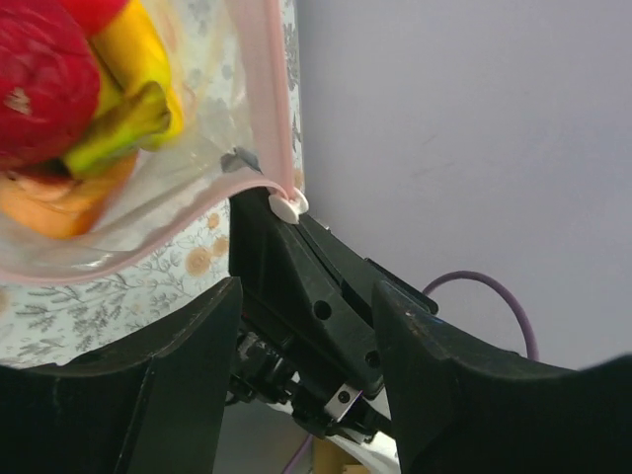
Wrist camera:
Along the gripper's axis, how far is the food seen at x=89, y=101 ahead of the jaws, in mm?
37 mm
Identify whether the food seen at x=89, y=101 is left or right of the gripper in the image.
left
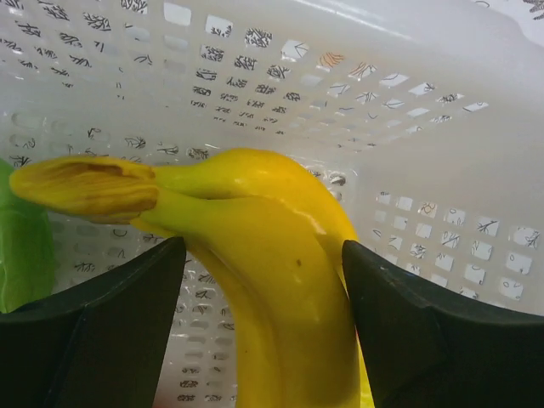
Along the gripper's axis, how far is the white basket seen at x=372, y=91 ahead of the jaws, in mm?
30 mm
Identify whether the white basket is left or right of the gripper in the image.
right
